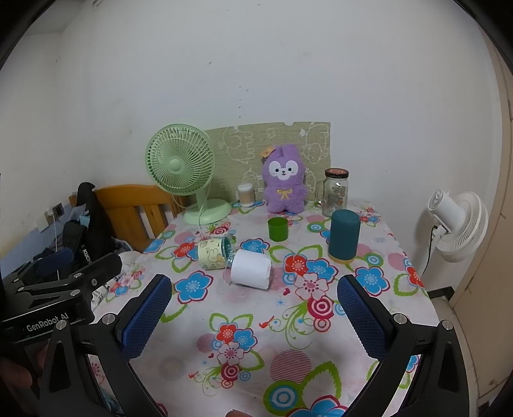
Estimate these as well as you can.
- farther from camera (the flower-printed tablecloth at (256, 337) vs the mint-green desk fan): The mint-green desk fan.
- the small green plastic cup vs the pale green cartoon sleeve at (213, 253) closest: The pale green cartoon sleeve.
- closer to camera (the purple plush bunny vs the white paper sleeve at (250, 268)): The white paper sleeve.
